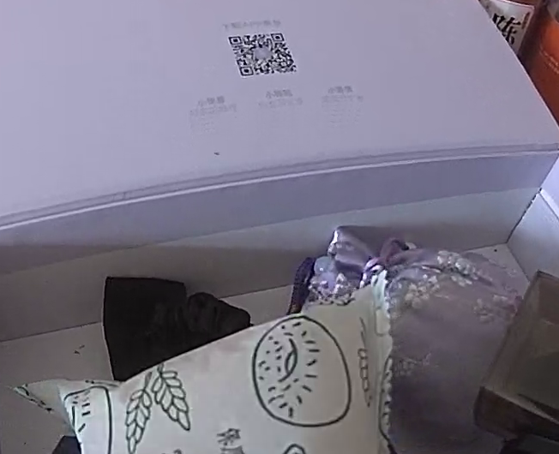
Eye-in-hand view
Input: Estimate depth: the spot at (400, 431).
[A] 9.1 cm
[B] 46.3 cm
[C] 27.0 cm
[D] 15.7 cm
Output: D
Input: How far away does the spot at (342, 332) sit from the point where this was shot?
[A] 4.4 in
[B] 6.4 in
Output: A
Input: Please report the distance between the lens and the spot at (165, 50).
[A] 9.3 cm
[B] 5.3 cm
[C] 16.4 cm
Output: C
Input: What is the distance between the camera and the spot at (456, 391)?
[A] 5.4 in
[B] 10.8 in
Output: A
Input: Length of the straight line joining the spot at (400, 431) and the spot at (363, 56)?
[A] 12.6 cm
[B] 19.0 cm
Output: A
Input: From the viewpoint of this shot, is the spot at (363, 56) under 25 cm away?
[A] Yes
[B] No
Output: A
